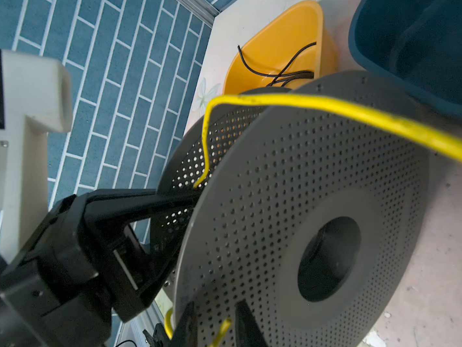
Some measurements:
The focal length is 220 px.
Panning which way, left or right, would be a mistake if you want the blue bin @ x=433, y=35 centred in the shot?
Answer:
left
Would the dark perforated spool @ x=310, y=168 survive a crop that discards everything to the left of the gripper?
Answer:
yes
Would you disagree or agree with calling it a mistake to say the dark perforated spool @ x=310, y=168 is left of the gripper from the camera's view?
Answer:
agree
